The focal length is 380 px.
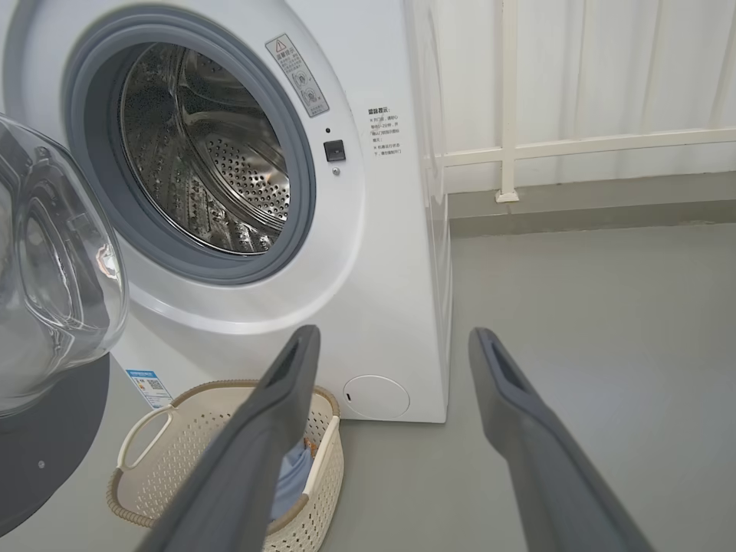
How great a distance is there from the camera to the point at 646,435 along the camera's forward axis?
0.524 m

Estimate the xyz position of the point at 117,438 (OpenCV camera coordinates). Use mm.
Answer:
(-479, 311, 719)

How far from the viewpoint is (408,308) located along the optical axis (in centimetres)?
47.9

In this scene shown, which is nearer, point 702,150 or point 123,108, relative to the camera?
point 123,108

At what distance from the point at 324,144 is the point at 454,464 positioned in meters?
0.479

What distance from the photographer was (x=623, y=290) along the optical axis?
82.5cm

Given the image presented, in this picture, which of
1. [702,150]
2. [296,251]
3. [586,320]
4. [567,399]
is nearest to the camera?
[296,251]

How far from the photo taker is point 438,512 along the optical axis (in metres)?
0.493

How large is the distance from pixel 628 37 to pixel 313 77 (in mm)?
1066

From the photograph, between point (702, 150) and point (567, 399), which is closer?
point (567, 399)

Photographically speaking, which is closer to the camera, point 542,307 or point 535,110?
point 542,307

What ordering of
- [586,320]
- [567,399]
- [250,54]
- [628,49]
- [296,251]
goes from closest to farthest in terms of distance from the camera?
[250,54], [296,251], [567,399], [586,320], [628,49]

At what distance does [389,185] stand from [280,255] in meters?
0.181

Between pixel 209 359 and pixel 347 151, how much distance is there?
0.415 meters

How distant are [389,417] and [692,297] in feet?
2.322

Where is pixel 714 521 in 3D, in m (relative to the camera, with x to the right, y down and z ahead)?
(0.417, 0.296, 0.411)

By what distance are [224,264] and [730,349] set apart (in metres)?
0.870

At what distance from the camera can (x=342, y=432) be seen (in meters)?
0.634

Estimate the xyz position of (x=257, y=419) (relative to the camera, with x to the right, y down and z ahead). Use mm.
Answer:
(-21, 28, 73)

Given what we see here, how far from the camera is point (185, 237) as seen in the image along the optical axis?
1.925 feet

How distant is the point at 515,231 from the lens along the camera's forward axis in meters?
1.134

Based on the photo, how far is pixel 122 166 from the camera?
0.528m

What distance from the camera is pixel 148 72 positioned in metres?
0.496
